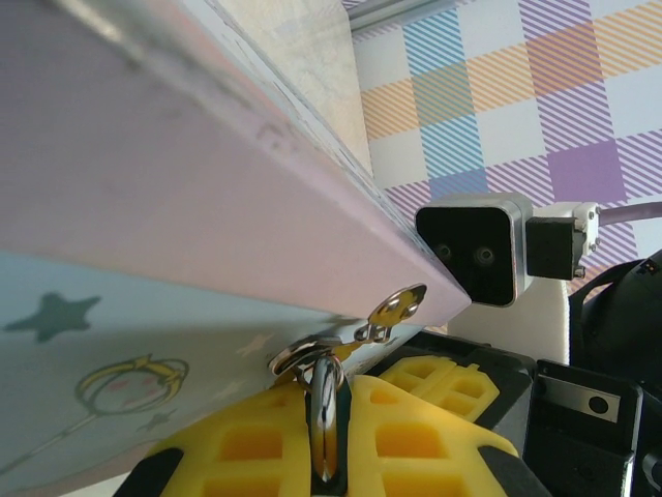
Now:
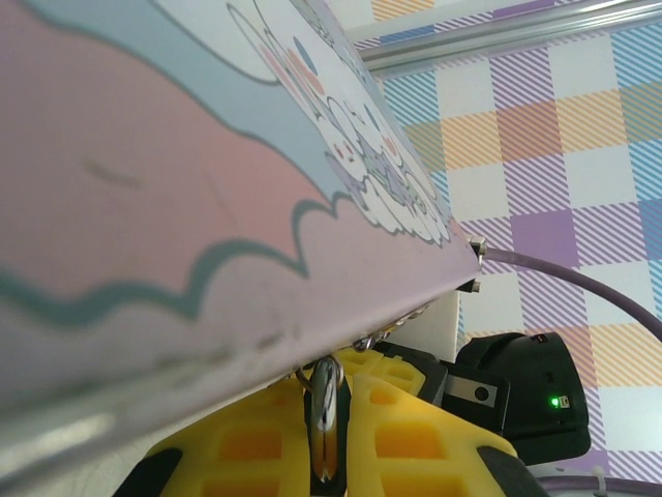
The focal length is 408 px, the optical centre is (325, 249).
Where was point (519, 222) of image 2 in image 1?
[558, 159]
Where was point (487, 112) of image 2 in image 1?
[516, 45]
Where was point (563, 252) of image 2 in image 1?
[608, 187]
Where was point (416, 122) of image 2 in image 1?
[440, 66]
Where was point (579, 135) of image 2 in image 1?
[622, 56]
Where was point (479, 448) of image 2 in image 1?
on the gripper
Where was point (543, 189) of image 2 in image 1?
[582, 121]
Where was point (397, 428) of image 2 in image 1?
on the gripper
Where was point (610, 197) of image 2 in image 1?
[661, 120]
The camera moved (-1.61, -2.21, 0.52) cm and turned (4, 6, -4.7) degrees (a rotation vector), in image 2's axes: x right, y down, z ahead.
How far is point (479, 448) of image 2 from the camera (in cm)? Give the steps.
Match in image 1: it moves with the camera, so can't triangulate
Estimated depth ≈ 6.2 cm
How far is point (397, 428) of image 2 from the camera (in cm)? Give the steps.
Match in image 1: it moves with the camera, so can't triangulate
Estimated depth ≈ 7.1 cm
